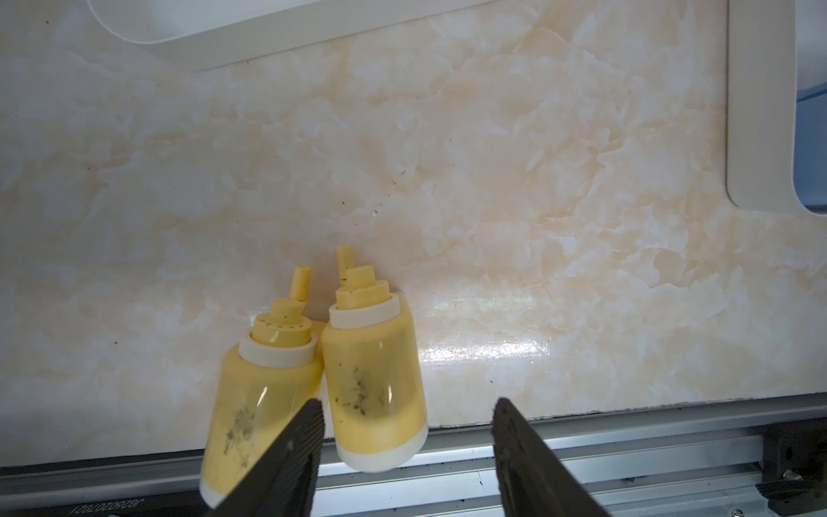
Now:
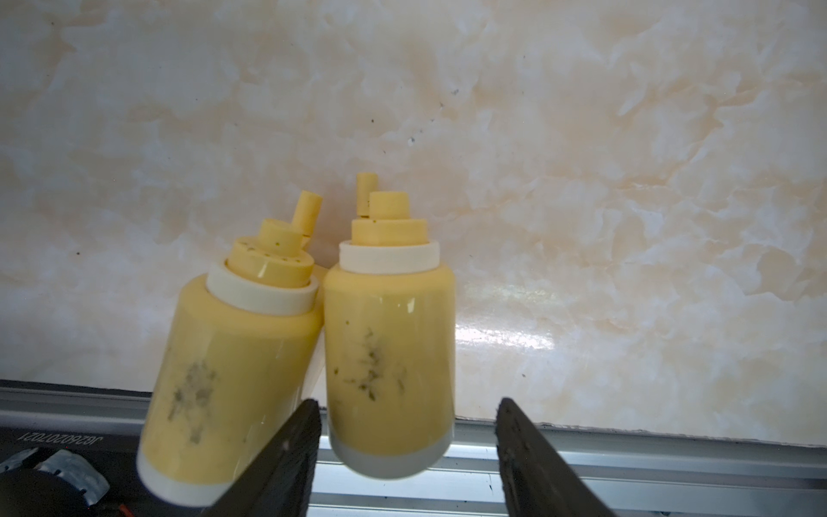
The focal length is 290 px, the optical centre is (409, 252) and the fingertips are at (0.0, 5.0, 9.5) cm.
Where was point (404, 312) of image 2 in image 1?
[378, 349]
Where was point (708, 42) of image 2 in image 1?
[581, 110]
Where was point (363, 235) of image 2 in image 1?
[345, 301]
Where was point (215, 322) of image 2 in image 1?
[249, 379]
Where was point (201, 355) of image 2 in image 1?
[243, 403]
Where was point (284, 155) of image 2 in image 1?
[278, 238]
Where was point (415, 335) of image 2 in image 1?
[387, 365]
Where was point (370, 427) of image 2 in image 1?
[364, 435]
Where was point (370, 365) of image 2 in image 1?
[359, 391]
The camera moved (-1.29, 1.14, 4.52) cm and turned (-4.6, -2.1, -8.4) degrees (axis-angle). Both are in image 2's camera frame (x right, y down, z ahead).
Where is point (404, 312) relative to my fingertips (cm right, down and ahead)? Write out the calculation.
In image 1: (378, 349)
Lens distortion: small
Corrected for the turn = (378, 349) rotated by (4.6, 2.1, 8.4) degrees = (377, 319)
Parallax in x = 377 - 404 = -27 px
Pixels from centre = 377 - 409 = -32 px
Depth = (focal length * move right - pixels from centre * move ahead) / parallax = (290 * (-1.29) - (-32) * 4.52) / (-27) = (-374.1 - (-144.64)) / (-27) = -229.46 / (-27) = 8.5 cm
Right of the camera ~ -0.2 cm
Down from the camera ~ 1.6 cm
From the fingertips = (right, down, depth) - fingertips = (-0.2, 1.6, 8.5) - (0.0, 5.0, 9.5) = (-0.2, -3.4, -1.0) cm
If I closed now, would that point be between the fingertips? no
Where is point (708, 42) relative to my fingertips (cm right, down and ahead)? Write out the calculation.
In image 1: (581, 110)
Lens distortion: small
Corrected for the turn = (581, 110) rotated by (4.6, 2.1, 8.4) degrees = (625, 106)
Parallax in x = 625 - 708 = -83 px
Pixels from centre = 625 - 409 = 216 px
Depth = (focal length * move right - pixels from centre * move ahead) / parallax = (290 * (-1.29) - 216 * 4.52) / (-83) = (-374.1 - 976.32) / (-83) = -1350.42 / (-83) = 16.3 cm
Right of the camera ~ 16.9 cm
Down from the camera ~ -11.0 cm
From the fingertips = (right, down, depth) - fingertips = (16.9, -11.0, 16.3) - (0.0, 5.0, 9.5) = (16.9, -16.0, 6.8) cm
If I closed now, would that point be between the fingertips? no
